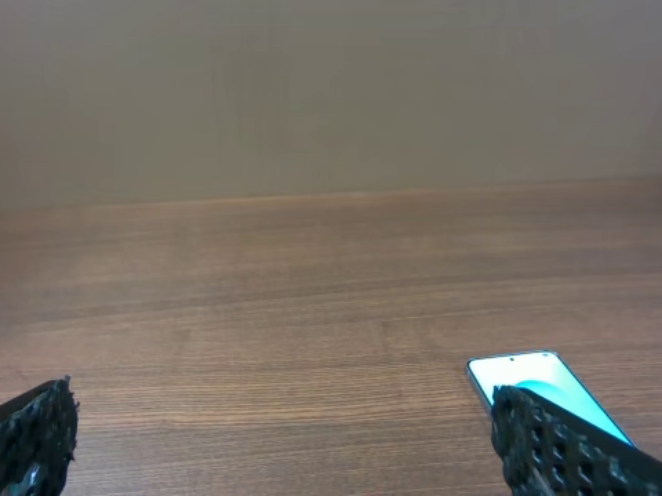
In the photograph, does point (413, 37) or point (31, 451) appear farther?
point (413, 37)

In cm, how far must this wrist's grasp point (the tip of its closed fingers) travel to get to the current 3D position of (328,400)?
23.2

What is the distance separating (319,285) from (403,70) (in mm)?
301

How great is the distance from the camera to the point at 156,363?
34.3 centimetres

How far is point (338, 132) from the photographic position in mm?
590

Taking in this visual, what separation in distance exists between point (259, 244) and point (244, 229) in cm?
4.3

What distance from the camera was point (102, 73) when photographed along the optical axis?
1.716ft

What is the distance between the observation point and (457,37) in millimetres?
549

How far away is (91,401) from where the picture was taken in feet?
1.01

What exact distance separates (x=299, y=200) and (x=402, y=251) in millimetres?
182

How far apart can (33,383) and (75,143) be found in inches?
14.02

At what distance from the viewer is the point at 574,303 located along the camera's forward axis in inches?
16.20

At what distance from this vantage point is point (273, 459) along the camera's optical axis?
274 millimetres

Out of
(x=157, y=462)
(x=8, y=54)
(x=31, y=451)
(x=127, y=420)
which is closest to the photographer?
(x=31, y=451)

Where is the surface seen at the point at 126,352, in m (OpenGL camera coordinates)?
(-0.168, -0.085, -0.353)

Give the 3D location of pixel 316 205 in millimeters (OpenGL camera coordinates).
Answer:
(-20, 56, -596)

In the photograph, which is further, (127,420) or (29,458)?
(127,420)

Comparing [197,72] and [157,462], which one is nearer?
[157,462]

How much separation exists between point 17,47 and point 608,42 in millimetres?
714

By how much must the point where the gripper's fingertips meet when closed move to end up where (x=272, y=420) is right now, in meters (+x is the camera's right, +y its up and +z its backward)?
(-0.031, -0.083, -0.204)

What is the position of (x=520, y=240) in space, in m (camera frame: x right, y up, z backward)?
(0.207, 0.008, -0.511)

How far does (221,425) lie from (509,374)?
204 millimetres

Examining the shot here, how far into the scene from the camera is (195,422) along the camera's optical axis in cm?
29.6

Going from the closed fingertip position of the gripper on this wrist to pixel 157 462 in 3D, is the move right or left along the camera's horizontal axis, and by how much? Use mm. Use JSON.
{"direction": "left", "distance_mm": 99}

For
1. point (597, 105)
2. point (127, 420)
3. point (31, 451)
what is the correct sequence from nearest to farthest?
point (31, 451) < point (127, 420) < point (597, 105)

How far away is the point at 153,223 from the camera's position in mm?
556

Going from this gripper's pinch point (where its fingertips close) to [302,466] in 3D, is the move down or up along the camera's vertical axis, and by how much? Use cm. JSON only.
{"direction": "down", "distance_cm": 9.9}
